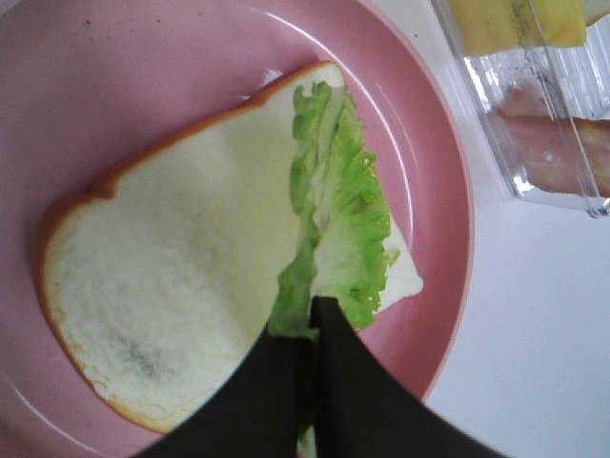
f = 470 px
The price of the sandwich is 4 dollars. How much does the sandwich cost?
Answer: The sandwich costs 4 dollars.
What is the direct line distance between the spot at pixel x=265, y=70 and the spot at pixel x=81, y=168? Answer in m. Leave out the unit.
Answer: 0.078
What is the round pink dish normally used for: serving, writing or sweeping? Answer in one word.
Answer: Serving
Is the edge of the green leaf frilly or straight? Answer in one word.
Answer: Frilly
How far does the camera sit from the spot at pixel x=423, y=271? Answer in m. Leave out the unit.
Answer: 0.221
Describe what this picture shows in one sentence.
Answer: A dark gripper holds a piece of green lettuce over a slice of white bread on a pink plate, with a clear plastic container of food nearby.
